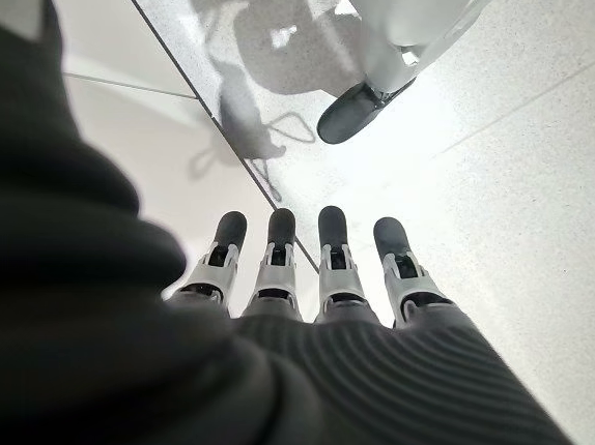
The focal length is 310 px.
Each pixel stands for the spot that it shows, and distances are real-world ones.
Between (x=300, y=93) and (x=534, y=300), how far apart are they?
0.568 metres

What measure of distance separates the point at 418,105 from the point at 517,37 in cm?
17.0

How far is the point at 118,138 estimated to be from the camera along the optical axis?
0.237 meters

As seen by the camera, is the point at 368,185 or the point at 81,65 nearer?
the point at 81,65

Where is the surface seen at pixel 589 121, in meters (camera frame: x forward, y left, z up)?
(0.512, -0.463, 0.161)

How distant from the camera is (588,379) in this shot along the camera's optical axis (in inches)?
24.77

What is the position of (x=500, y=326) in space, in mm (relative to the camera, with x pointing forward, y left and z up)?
(615, -385, -199)

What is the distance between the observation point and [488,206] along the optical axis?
21.81 inches

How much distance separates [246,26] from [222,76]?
8.6cm

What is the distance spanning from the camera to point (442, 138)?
20.83 inches

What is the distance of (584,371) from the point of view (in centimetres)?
62.5

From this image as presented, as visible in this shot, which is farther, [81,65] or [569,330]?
[569,330]

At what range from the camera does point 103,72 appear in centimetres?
26.4

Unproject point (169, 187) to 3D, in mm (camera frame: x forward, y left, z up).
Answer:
(266, 113, 31)

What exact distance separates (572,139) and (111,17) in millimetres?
683

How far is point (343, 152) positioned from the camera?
54.8 centimetres

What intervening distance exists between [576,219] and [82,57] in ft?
2.397

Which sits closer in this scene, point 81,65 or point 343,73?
point 81,65

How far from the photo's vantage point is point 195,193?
0.996 ft

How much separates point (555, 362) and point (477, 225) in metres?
0.332

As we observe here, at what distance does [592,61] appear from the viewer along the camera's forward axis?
0.498 meters
